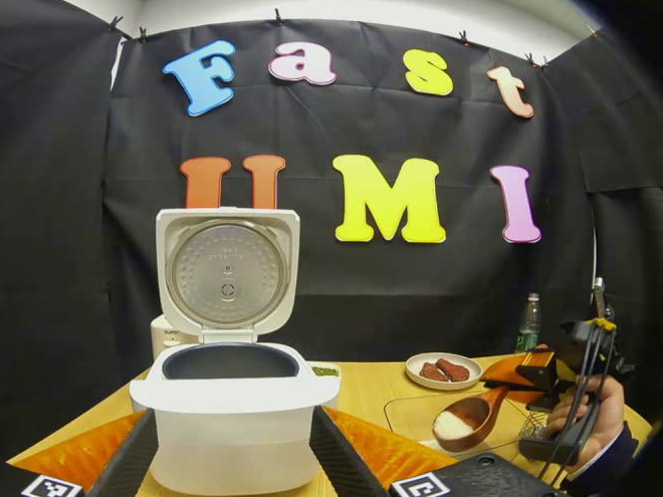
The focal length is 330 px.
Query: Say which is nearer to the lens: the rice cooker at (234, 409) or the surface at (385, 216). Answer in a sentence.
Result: Between the rice cooker at (234, 409) and the surface at (385, 216), the one that comes first in depth is the rice cooker at (234, 409).
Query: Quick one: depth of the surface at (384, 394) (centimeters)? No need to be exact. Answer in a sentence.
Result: Along the camera's viewing axis, the surface at (384, 394) is 58 cm out.
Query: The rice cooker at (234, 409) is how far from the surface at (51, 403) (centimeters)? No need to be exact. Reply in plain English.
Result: Straight-line distance, the surface at (51, 403) to the rice cooker at (234, 409): 75 cm.
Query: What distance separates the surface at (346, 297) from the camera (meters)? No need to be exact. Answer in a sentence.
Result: The surface at (346, 297) has a depth from the camera of 0.88 m.
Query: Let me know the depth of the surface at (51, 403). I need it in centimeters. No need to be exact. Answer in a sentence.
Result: The surface at (51, 403) is at a depth of 50 cm.
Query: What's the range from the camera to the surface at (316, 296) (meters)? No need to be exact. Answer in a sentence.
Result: In camera coordinates, the surface at (316, 296) has a depth of 0.87 m.
